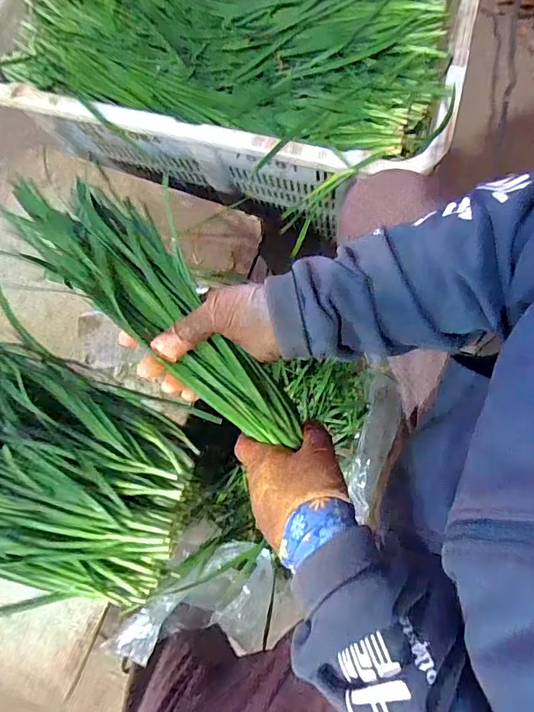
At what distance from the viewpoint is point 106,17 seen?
634 mm

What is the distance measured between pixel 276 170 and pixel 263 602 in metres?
0.580

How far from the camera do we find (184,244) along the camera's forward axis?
0.611m

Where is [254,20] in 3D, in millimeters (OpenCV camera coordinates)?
(-19, -534, 644)

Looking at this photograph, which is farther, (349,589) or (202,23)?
(202,23)

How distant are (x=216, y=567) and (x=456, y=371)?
1.355 ft

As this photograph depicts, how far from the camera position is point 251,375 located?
386 mm

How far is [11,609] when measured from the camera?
23.12 inches

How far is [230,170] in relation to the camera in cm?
67.8

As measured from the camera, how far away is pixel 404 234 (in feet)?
1.180

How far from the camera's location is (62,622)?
0.575 meters

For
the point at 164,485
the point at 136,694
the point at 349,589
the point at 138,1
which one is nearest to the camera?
the point at 349,589

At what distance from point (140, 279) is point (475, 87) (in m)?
0.940

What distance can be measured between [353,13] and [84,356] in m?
0.618

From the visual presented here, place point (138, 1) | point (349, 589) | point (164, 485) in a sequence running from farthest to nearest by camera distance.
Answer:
point (138, 1)
point (164, 485)
point (349, 589)

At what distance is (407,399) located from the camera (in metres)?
0.486

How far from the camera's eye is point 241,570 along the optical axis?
64.2 centimetres

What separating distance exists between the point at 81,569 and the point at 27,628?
12.2 centimetres

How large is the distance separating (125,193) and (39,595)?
50.9 centimetres

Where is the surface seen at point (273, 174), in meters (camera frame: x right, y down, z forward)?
(0.012, -0.282, 0.650)

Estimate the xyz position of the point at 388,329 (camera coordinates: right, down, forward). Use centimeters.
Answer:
(11.1, -2.6, 38.4)

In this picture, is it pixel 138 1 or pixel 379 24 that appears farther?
pixel 138 1
